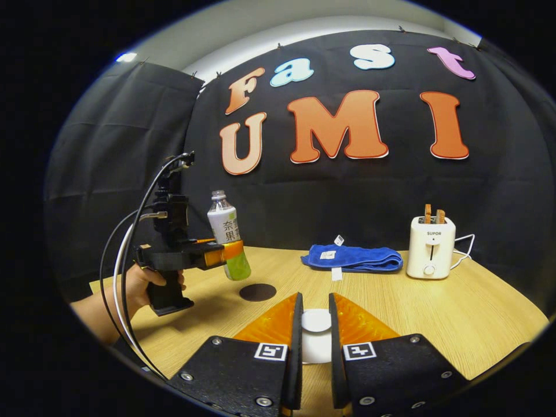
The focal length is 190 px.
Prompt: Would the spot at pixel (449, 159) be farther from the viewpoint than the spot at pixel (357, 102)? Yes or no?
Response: No.

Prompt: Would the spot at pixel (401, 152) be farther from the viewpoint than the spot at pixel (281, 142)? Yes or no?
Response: No.

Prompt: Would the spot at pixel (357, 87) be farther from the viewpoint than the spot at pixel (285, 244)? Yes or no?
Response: No.

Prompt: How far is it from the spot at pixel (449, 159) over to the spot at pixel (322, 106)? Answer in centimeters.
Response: Roughly 52.3 cm.

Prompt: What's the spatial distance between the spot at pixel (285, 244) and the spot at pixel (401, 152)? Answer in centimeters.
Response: Roughly 64.4 cm.

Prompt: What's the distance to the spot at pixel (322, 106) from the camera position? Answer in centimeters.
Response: Roughly 61.7 cm.

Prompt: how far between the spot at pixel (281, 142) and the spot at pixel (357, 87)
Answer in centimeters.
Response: Roughly 41.5 cm.

